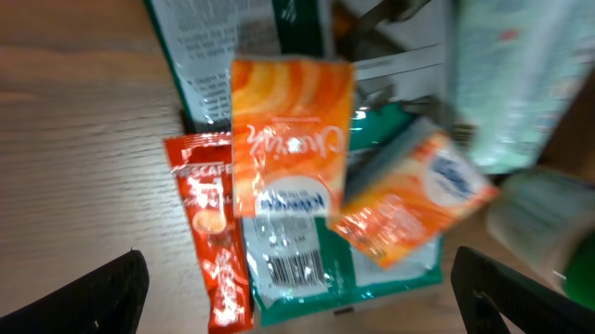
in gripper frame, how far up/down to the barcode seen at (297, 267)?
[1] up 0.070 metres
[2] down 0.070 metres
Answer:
[2] down 0.070 metres
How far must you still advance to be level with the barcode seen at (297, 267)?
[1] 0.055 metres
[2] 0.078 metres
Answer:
[2] 0.078 metres
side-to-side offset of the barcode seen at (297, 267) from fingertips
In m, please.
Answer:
Right 0.001 metres
